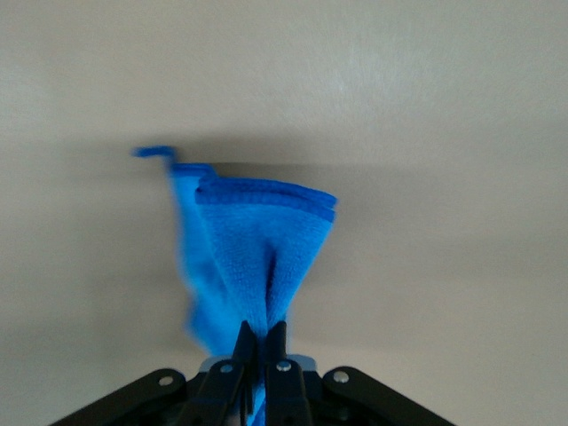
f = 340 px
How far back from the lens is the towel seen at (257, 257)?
I'd estimate 0.163m.

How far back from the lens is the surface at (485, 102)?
I'd estimate 0.234m.

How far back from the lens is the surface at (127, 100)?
I'd estimate 0.233m.

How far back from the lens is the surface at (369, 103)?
I'd estimate 0.234m.

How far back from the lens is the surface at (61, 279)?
I'd estimate 0.268m.

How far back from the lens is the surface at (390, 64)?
I'd estimate 0.228m.

